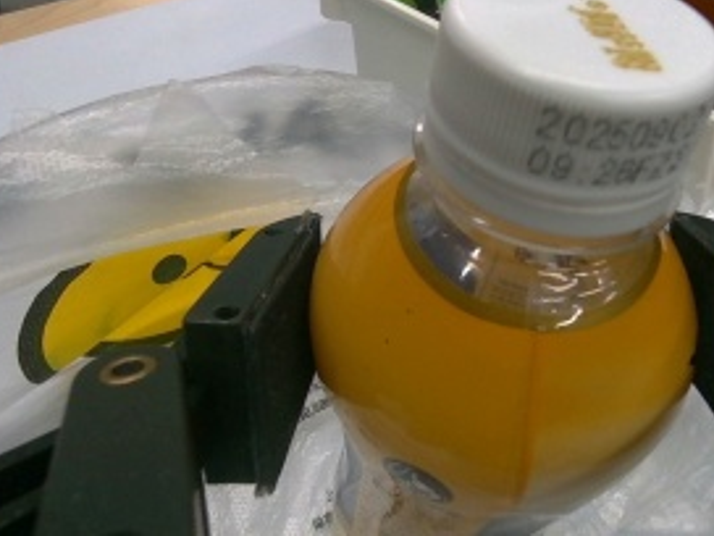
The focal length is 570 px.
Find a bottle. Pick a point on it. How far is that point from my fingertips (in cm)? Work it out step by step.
Where the fingertips would meet: pixel (482, 258), depth ≈ 11.4 cm
Bottle: pixel (505, 311), depth ≈ 6.6 cm
Ahead = object depth - fingertip depth = 6.6 - 11.4 = -4.8 cm
Right of the fingertips ≈ -0.1 cm
Down from the fingertips ≈ 0.3 cm
Total distance = sqrt(ahead^2 + right^2 + down^2) = sqrt((-4.8)^2 + (-0.1)^2 + 0.3^2) = 4.8 cm
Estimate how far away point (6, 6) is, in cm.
151.6
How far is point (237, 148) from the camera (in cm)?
14.9
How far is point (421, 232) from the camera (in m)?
0.070
